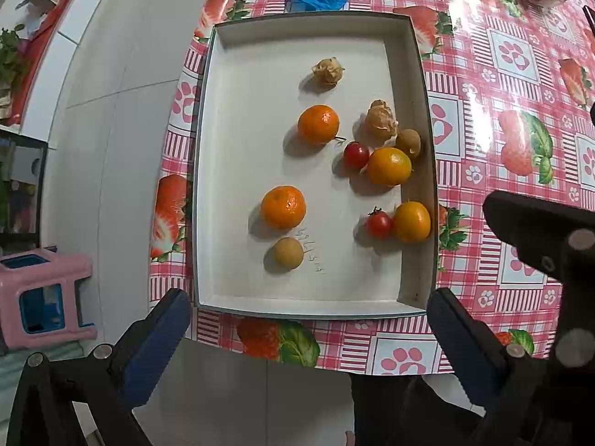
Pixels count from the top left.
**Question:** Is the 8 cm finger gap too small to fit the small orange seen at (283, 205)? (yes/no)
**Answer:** No.

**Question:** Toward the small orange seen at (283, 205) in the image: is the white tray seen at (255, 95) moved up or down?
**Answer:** Down.

